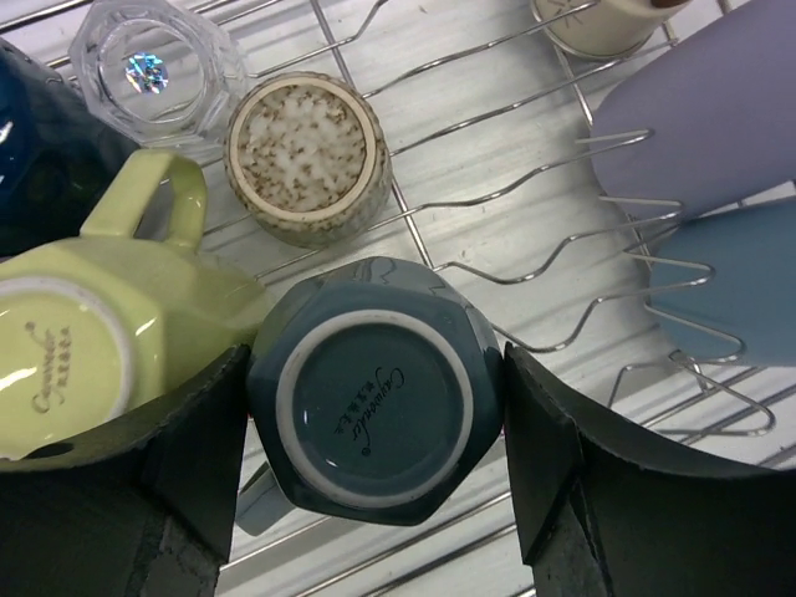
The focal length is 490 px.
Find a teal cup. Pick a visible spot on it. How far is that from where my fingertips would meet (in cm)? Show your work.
Where the fingertips would meet: pixel (378, 382), depth: about 14.8 cm
Teal cup: pixel (377, 398), depth: about 11.4 cm
Forward = object depth - fingertip depth = 11.4 - 14.8 = -3.4 cm
Right of the fingertips: about 0.2 cm
Down from the fingertips: about -0.2 cm
Straight-line distance = sqrt(forward^2 + right^2 + down^2) = sqrt((-3.4)^2 + 0.2^2 + (-0.2)^2) = 3.4 cm
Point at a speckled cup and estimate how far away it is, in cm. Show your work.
Pixel: (314, 218)
Edges: (278, 77), (336, 242)
Size in the image = sqrt((336 - 278)^2 + (242 - 77)^2) = 175 px
Real size: about 6.9 cm
Distance from the camera = focal length * real size / size in the image = 490 * 6.9 / 175 = 19.3 cm
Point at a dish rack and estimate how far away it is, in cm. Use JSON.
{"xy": [481, 105], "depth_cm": 27.0}
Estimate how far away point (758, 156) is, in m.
0.171
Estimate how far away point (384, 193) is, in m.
0.211
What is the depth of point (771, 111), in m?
0.158
